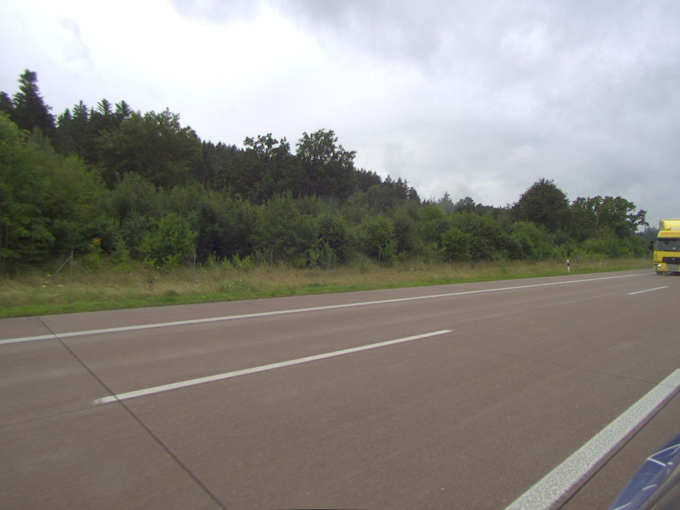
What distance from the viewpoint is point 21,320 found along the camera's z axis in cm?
848

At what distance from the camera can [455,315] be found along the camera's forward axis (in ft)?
32.6

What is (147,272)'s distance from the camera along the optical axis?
23.9 metres

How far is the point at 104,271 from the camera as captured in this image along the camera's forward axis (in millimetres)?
23131

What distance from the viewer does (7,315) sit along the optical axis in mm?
8872

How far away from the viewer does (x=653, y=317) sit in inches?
395

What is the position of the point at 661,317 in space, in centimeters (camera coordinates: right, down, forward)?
(731, 137, 993)

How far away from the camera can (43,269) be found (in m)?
21.3

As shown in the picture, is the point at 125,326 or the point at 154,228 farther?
the point at 154,228

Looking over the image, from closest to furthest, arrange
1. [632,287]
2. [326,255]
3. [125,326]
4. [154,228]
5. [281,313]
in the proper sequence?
1. [125,326]
2. [281,313]
3. [632,287]
4. [154,228]
5. [326,255]

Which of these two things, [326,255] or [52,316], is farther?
[326,255]

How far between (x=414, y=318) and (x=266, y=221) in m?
26.3

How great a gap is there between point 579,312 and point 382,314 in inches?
194

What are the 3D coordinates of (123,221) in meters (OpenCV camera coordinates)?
(-15.24, -2.30, 29.11)

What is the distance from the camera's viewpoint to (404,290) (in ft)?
51.4

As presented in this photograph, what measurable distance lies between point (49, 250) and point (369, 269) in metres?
20.7

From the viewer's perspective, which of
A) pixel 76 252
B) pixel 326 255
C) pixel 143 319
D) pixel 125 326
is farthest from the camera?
pixel 326 255

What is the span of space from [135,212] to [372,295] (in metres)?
19.3

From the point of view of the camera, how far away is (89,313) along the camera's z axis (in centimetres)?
938

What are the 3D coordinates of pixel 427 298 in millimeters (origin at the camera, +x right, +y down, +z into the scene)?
(2772, 1306, 13504)

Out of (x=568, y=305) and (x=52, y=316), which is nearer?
(x=52, y=316)

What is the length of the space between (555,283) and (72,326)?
1959 cm

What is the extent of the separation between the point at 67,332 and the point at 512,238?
52.6m
